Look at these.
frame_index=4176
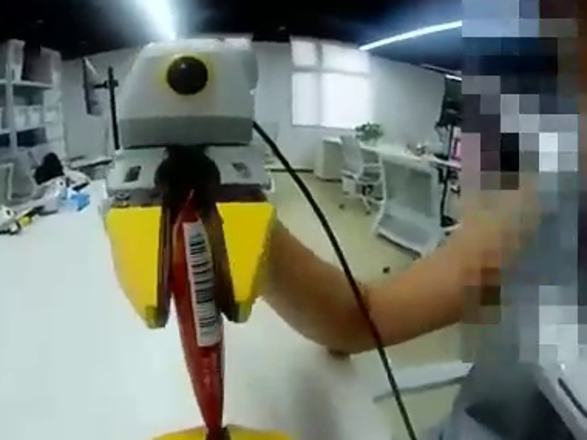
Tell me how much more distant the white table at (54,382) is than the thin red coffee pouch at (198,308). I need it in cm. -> 22.5
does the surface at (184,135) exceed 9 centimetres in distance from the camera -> yep
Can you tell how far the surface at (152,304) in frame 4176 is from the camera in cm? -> 8.0
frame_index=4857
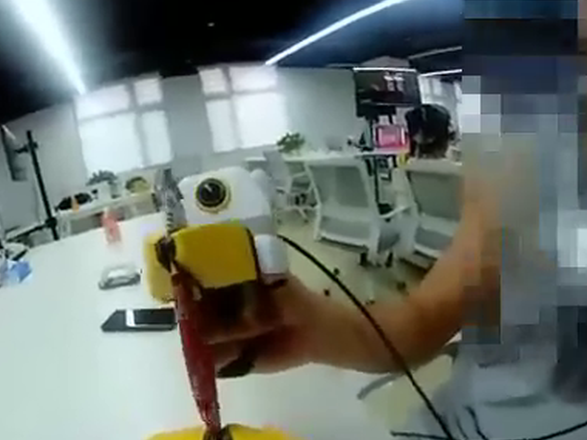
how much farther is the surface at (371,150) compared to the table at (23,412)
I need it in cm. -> 261.0
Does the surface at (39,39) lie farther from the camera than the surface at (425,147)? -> yep
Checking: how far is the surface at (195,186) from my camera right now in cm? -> 23.1
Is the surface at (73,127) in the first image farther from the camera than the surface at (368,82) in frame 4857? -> yep
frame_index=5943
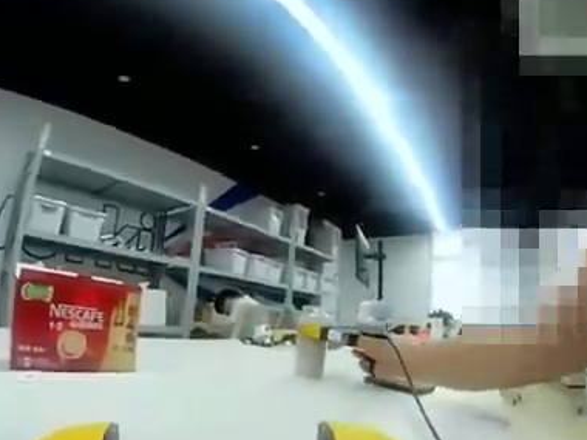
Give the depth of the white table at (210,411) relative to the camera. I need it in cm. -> 36.8
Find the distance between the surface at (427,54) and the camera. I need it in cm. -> 214.3
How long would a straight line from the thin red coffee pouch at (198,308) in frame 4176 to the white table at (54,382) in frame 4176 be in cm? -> 41.7
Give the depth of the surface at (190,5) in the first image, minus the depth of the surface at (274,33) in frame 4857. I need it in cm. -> -70.5
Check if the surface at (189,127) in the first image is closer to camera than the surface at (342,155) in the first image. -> yep
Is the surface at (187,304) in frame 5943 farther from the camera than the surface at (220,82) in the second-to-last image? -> nope
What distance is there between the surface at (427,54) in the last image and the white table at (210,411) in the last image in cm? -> 263.8
